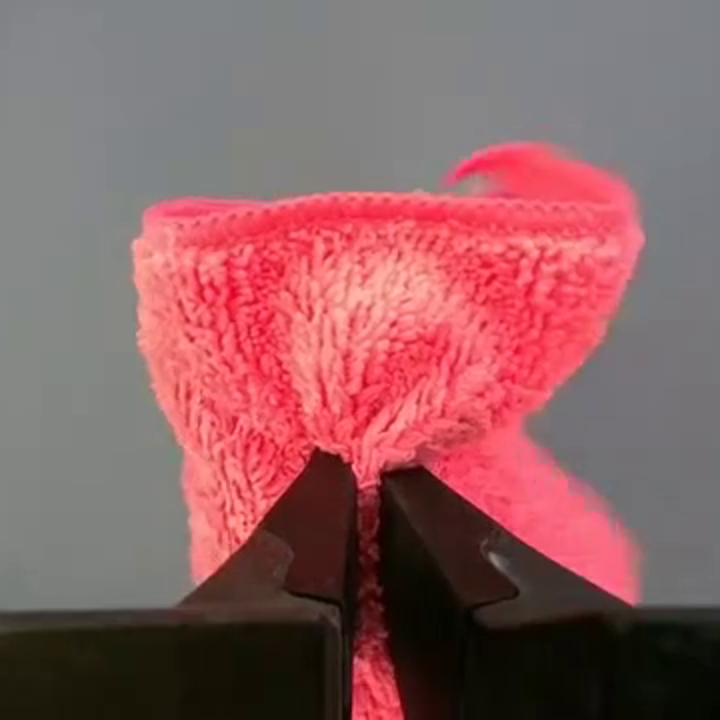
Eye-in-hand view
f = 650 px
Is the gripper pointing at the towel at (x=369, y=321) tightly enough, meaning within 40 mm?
yes
